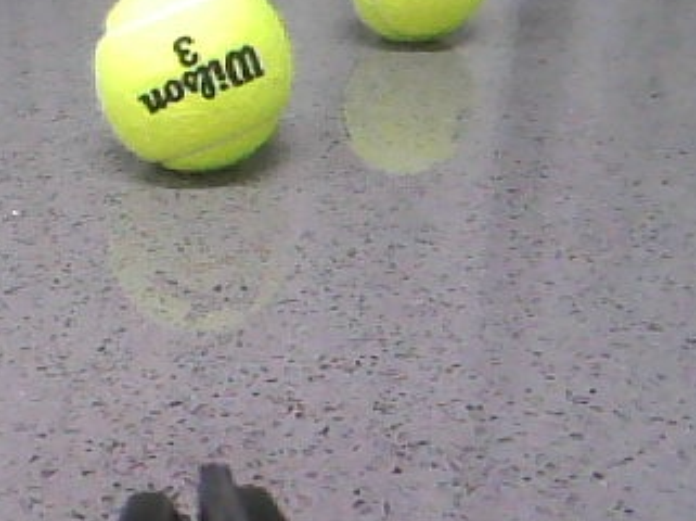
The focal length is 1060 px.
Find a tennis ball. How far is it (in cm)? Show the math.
Pixel: (194, 53)
Edges: (102, 36), (284, 101)
Apparent span = √((284 - 102)² + (101 - 36)²) = 193 px
Actual span ≈ 6.5 cm
Depth = focal length × actual span / apparent span = 1060 × 6.5 / 193 = 35.7 cm
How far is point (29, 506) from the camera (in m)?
0.221
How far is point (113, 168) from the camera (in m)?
0.386
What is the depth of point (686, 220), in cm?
32.8
